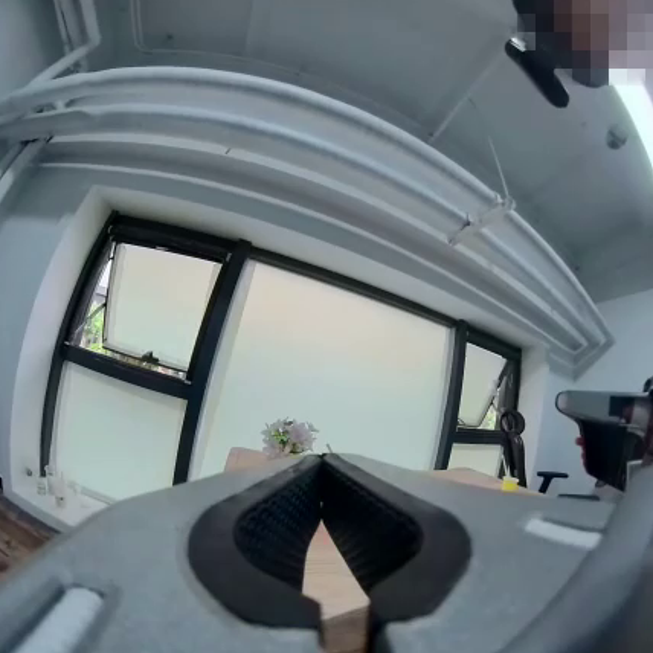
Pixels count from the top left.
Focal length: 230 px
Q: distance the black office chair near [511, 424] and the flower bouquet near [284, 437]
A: approximately 1370 mm
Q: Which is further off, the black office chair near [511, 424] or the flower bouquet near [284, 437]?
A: the black office chair
